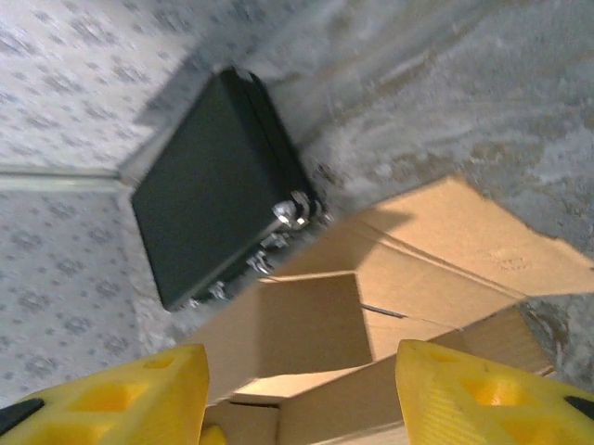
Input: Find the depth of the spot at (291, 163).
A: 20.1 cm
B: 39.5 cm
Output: B
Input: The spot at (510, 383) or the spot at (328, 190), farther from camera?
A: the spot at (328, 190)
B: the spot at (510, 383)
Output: A
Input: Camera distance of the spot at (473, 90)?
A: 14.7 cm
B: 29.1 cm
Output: B
